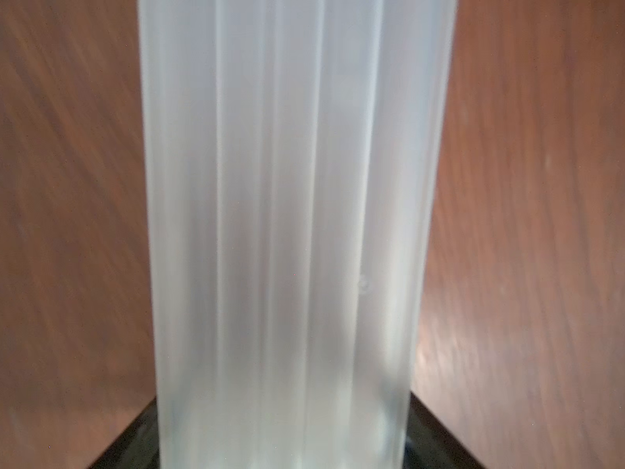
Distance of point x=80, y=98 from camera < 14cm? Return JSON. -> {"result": true}
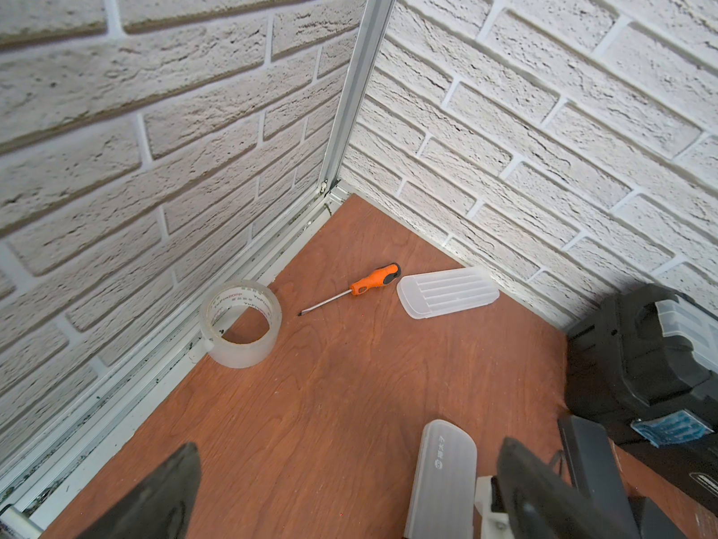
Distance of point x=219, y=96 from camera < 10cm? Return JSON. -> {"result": false}
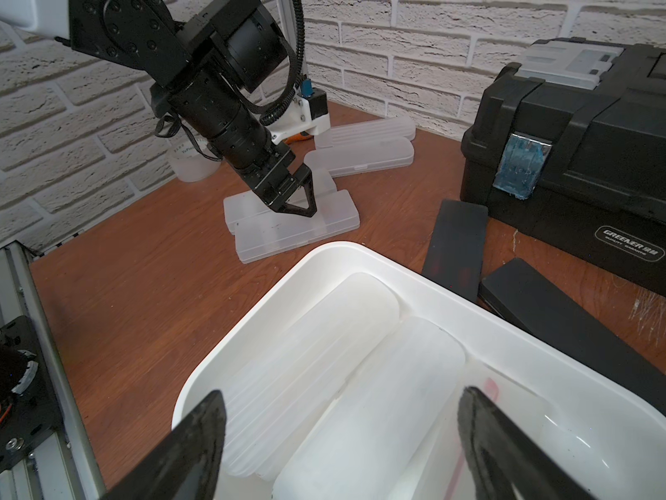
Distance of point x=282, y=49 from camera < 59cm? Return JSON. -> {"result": true}
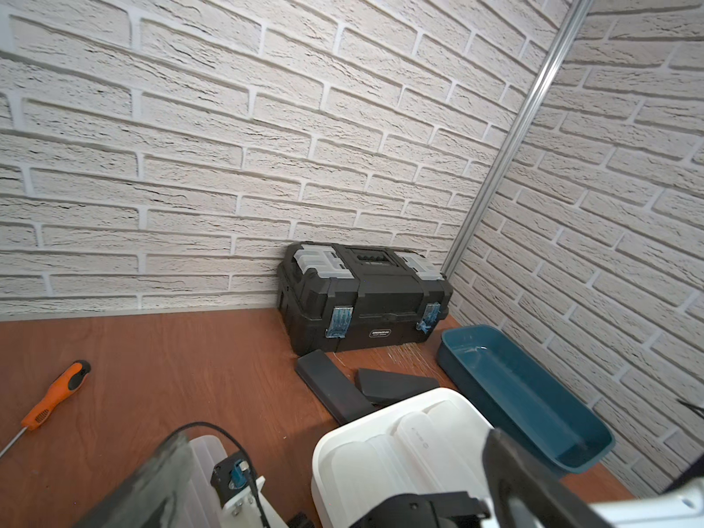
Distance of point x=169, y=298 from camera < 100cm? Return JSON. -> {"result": true}
